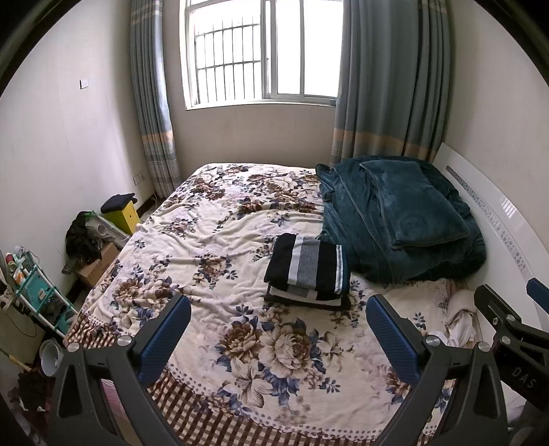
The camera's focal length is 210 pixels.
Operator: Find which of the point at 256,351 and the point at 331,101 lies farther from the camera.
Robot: point at 331,101
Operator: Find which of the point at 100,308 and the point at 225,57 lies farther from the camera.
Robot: point at 225,57
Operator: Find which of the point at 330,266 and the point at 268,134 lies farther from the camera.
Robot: point at 268,134
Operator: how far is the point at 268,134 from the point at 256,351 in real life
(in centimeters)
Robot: 118.5
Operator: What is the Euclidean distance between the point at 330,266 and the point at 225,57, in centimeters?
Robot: 143.5
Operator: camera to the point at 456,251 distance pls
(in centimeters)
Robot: 48.8
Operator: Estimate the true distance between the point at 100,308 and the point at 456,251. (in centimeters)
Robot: 114.7
